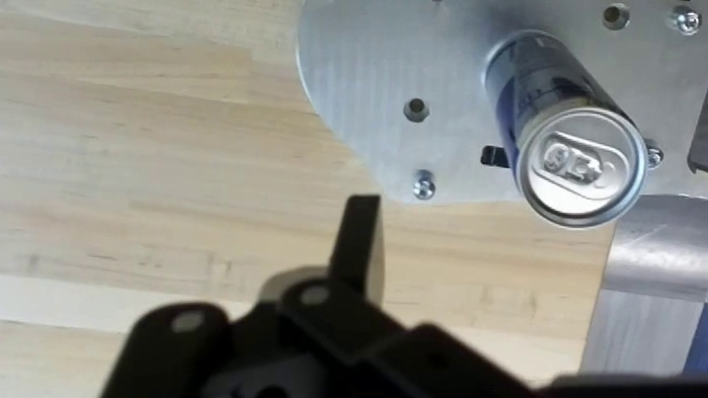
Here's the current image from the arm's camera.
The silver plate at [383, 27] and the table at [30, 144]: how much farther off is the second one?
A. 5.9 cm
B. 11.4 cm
A
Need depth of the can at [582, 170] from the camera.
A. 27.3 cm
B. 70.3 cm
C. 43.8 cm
A
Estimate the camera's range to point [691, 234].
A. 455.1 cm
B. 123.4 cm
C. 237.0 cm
B
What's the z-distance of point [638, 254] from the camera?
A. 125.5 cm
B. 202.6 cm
A
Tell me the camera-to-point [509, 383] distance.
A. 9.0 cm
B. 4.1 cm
A
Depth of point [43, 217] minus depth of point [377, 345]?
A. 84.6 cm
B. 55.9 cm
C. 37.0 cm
C
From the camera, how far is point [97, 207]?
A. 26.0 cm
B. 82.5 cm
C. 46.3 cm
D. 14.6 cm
C
